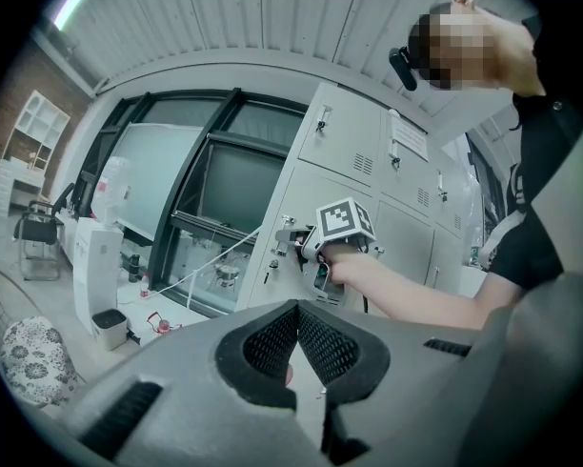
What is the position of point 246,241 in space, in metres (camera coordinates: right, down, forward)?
(-0.331, 0.060, 1.029)

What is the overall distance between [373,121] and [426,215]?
0.43 meters

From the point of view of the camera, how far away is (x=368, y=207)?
1.341 feet

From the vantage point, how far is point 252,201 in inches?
48.30

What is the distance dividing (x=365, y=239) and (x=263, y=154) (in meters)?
1.29

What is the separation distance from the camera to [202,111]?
4.107 feet

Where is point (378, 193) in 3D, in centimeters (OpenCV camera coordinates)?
(28.4, -12.8, 41.6)

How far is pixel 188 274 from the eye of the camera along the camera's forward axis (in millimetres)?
1290

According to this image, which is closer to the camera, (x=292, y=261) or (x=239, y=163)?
(x=292, y=261)

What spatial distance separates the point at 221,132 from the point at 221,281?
4.958ft

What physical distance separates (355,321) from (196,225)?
1.26 metres

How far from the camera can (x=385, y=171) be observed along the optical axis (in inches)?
16.73

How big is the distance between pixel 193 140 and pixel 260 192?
3.159 ft

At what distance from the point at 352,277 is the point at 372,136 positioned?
1.731 feet

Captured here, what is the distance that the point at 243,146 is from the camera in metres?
1.15

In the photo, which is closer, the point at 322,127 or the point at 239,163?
the point at 322,127

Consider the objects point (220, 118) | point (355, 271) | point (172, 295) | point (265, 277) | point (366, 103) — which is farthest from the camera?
point (220, 118)

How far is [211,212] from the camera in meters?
1.24

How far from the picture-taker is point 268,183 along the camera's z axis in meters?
1.22

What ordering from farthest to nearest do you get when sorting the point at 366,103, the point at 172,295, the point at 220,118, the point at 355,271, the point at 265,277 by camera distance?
the point at 220,118 → the point at 172,295 → the point at 366,103 → the point at 265,277 → the point at 355,271

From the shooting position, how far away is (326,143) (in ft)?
1.36

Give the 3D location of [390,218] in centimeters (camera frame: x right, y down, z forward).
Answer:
(32.2, -4.7, 41.3)

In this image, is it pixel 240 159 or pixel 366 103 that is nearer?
pixel 366 103
